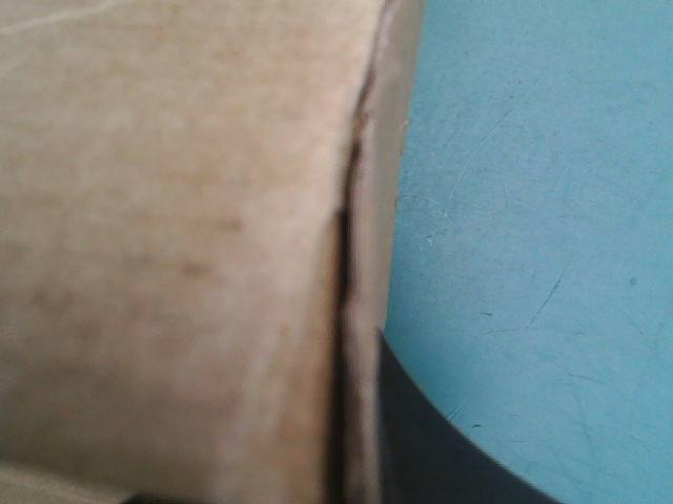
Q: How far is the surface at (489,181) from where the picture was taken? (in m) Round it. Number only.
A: 0.28
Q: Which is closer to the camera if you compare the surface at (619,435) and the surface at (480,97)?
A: surface at (619,435)
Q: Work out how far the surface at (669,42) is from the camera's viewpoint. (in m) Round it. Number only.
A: 0.28
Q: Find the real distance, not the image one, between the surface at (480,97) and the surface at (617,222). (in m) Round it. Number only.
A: 0.10
